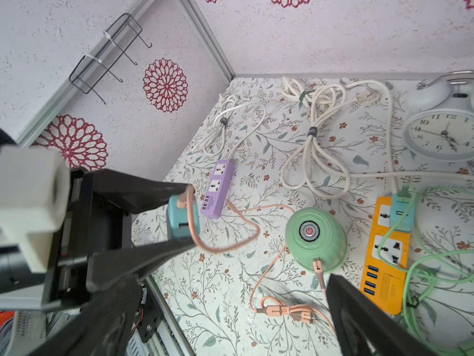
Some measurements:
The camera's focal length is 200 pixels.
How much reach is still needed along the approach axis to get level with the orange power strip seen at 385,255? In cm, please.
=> 15.7 cm
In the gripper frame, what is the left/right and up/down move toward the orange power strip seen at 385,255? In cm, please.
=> Right by 22.9 cm; down by 14.9 cm
